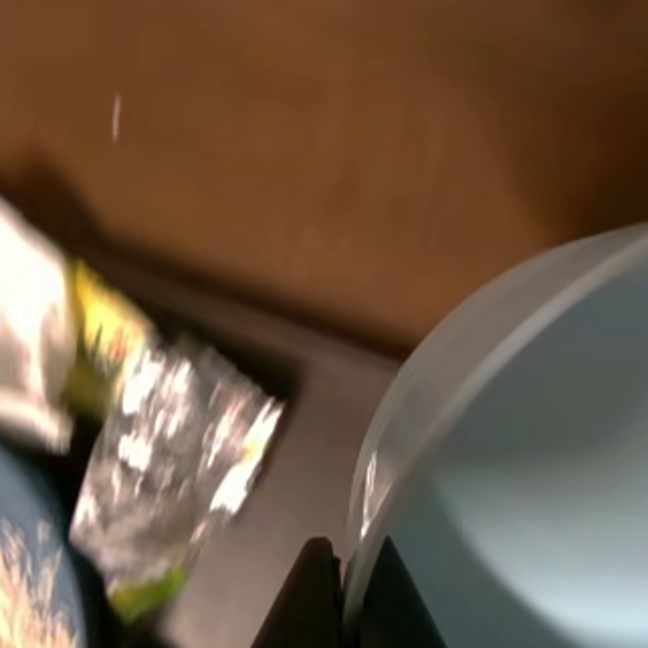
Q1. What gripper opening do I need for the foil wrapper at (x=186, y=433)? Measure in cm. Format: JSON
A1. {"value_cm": 6.3}

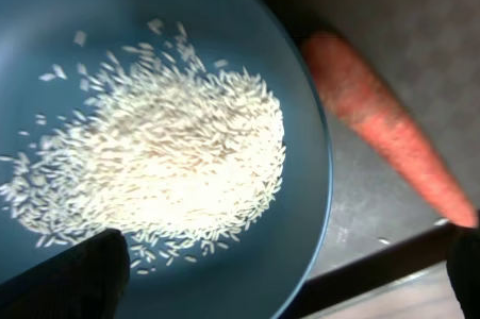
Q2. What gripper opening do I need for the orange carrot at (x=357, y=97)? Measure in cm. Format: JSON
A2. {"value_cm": 2.3}

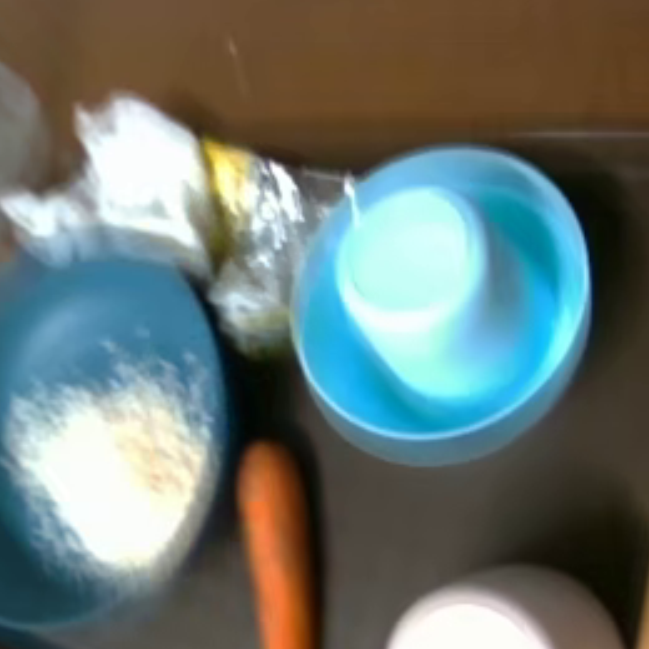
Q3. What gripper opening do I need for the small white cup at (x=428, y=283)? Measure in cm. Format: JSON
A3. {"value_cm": 5.7}

